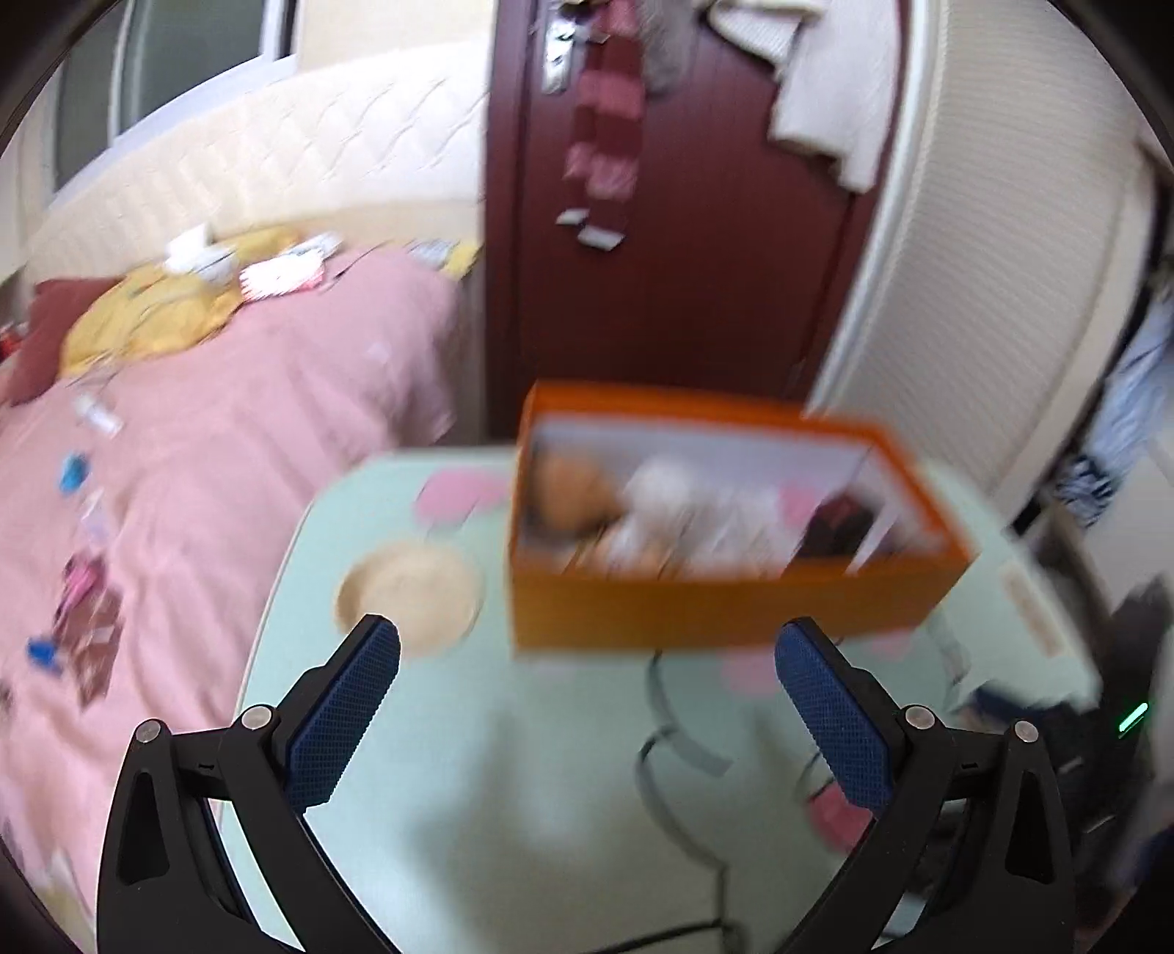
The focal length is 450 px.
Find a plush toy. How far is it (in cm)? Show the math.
Position in the image: (577, 498)
Endpoints: (554, 452), (590, 532)
Size in the image = √((590 − 554)² + (532 − 452)²) = 88 px
Physical size ≈ 5.0 cm
Depth = focal length × physical size ÷ size in the image = 450 × 5.0 ÷ 88 = 25.6 cm
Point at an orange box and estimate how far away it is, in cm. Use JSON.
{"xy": [577, 610], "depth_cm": 17.2}
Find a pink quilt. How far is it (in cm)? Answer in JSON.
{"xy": [242, 425], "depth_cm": 36.1}
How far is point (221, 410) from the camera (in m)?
0.386
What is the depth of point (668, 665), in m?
0.200
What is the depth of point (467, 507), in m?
0.271
